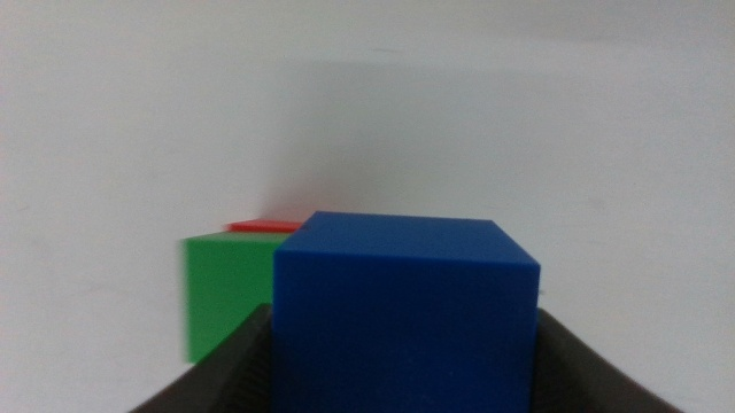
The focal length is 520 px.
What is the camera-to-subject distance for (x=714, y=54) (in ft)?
0.924

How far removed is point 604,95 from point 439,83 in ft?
0.295

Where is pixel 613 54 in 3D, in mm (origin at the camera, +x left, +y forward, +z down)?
(-139, 286, -85)

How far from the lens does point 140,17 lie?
1.010ft

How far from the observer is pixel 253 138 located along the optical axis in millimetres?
300

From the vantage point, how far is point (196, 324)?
19.1cm

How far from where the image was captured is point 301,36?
0.984ft

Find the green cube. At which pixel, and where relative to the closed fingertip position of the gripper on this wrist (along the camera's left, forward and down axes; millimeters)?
[227,304], offset (56, 72, 3)

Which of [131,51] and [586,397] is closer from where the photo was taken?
[586,397]

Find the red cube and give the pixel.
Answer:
(263, 227)

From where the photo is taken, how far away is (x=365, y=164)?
11.61 inches

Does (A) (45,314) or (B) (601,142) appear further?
(A) (45,314)

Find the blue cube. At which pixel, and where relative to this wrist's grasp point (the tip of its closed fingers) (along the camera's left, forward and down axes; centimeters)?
(409, 310), offset (-0.3, -1.4, -1.2)

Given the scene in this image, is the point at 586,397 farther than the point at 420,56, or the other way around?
the point at 420,56

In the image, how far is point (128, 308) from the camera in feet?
0.994

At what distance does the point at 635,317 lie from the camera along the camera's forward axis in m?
0.281

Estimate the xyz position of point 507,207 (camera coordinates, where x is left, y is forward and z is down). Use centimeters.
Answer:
(-8.2, 28.8, -0.1)

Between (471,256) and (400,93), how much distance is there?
199mm

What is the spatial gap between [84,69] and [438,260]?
0.945ft

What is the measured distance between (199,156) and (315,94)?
0.077 meters
